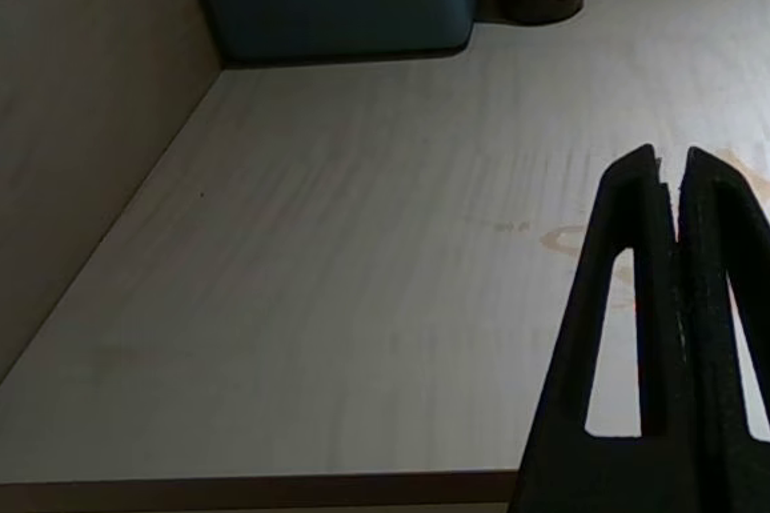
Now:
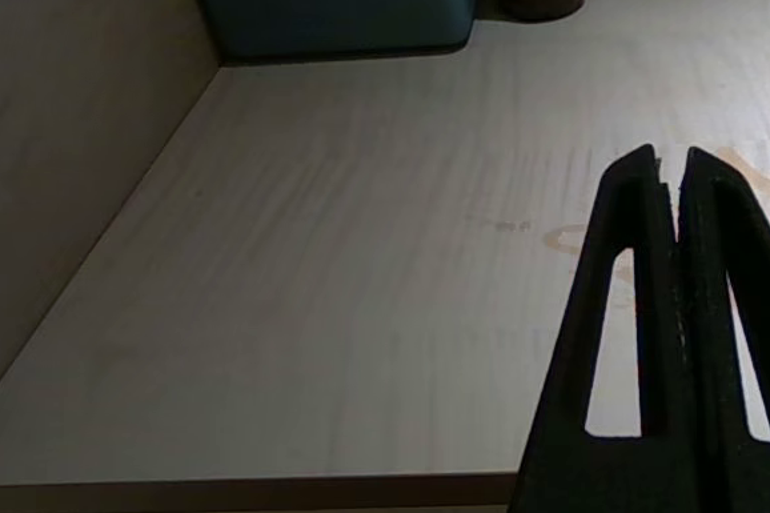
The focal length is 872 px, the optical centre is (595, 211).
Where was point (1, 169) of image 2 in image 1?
[5, 171]
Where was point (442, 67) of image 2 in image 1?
[442, 70]
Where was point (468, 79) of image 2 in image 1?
[468, 82]
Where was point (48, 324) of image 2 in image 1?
[51, 324]
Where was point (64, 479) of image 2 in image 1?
[67, 477]
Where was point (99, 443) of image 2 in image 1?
[101, 441]
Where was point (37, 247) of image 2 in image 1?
[41, 248]
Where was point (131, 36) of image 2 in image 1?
[133, 39]
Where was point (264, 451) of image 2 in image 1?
[265, 449]
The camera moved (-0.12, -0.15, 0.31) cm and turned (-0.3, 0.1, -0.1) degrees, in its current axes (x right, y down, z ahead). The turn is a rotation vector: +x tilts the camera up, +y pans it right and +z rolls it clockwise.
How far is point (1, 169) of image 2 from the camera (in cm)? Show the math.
Match in image 1: (5, 171)
Lens distortion: too large to triangulate
Estimated depth ~ 36.8 cm
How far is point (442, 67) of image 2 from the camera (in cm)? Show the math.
Match in image 1: (442, 70)
Lens distortion: small
Corrected for the turn = (442, 70) rotated by (0.3, -0.1, 0.1) degrees = (441, 65)
Parallax in y = 65 - 67 = -2 px, too small to triangulate
Estimated depth ~ 54.5 cm
